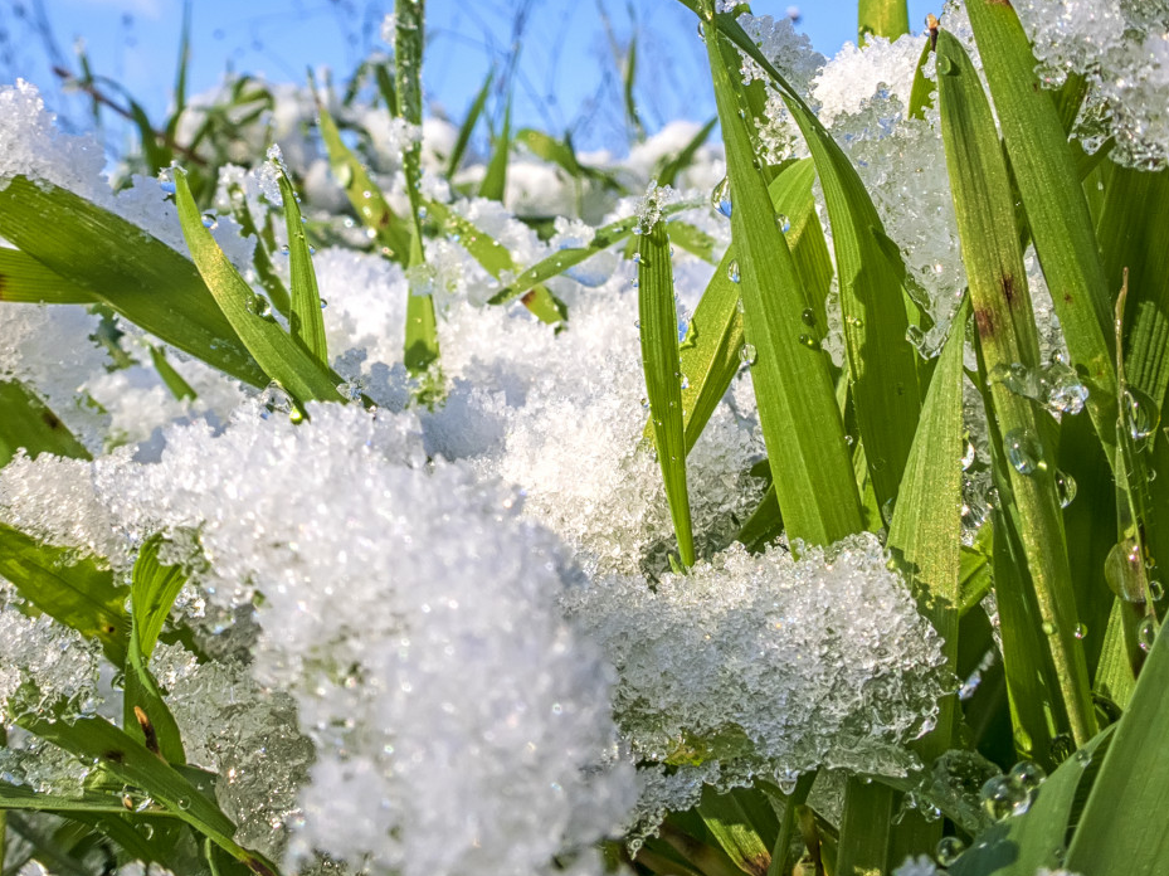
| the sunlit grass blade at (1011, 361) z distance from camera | 131mm |
